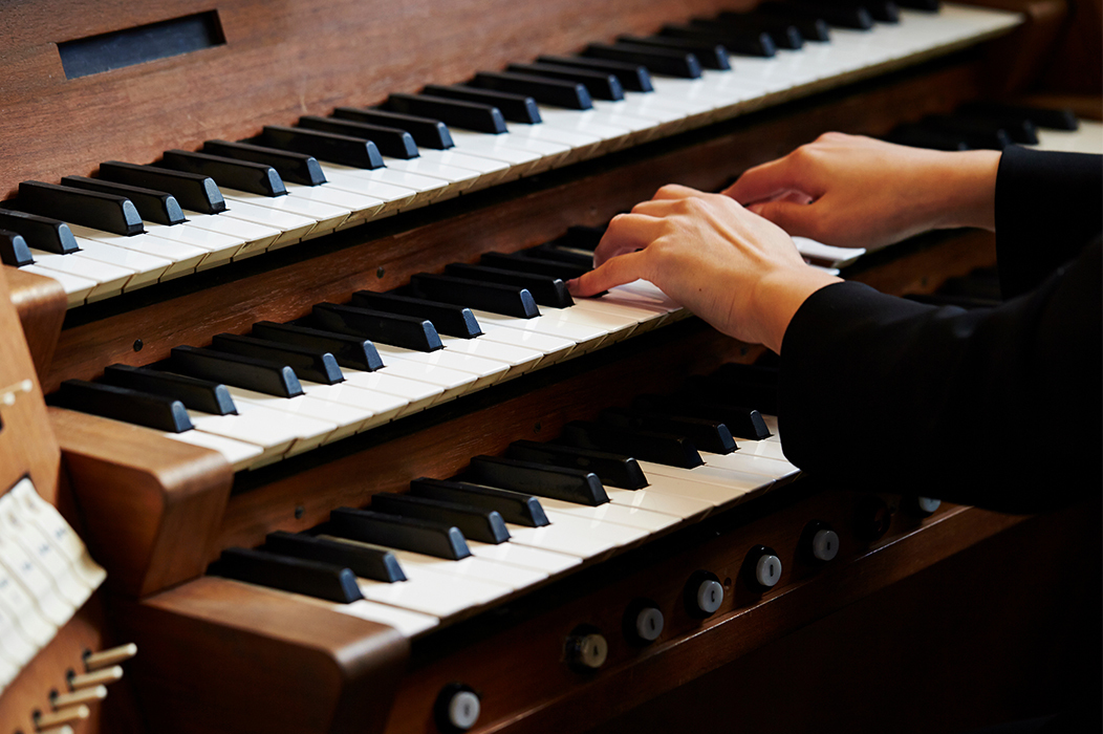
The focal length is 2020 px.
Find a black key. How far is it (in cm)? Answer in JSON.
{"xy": [289, 574], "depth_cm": 113.2}
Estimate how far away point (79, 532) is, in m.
1.138
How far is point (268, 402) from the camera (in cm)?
119.3
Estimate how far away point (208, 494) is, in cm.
111.3
